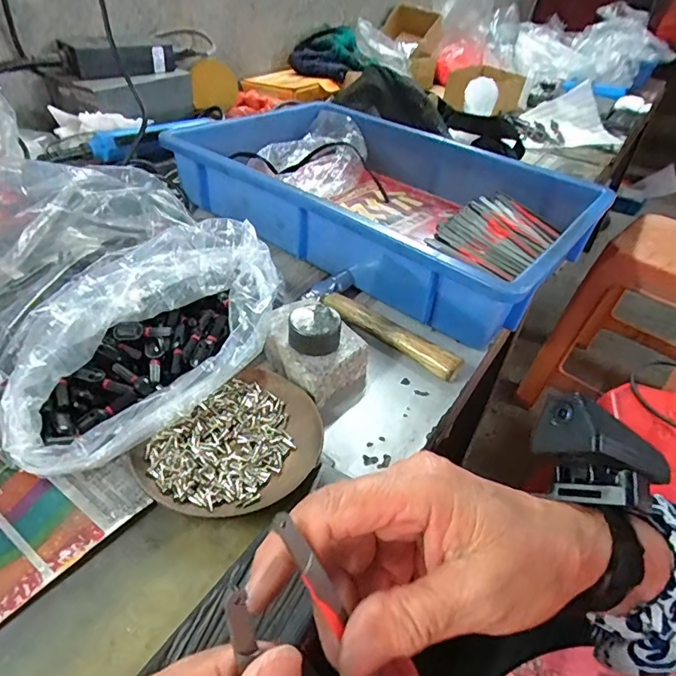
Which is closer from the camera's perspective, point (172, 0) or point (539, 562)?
point (539, 562)

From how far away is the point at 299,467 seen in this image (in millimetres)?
288

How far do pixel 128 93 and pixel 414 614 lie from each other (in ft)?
1.96

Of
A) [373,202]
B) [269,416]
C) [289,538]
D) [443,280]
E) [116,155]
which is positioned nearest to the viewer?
[289,538]

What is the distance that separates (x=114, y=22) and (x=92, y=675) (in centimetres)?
72.0

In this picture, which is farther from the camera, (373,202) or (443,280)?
(373,202)

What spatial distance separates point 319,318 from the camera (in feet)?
1.14

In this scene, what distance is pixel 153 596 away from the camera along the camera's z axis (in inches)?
9.42

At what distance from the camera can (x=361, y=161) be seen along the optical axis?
64.9 cm

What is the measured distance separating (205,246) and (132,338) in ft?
0.31

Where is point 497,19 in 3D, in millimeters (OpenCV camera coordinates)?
(418, -832, 1255)

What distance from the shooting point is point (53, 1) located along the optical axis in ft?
1.88

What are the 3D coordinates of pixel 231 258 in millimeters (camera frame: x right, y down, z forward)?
(-87, -65, 393)

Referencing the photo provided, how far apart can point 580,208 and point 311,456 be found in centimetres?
47.2

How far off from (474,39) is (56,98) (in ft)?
3.49

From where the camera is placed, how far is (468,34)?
4.107 ft

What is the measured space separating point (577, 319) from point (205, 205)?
0.95 meters

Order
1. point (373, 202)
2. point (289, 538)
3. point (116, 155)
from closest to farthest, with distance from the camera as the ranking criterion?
point (289, 538), point (116, 155), point (373, 202)

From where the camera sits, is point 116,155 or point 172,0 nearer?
point 116,155

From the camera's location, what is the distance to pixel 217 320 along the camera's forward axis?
0.37 meters

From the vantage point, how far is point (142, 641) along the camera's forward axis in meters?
0.22

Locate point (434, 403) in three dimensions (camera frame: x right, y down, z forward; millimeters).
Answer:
(73, 49, 361)

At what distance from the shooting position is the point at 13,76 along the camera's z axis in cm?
57.3
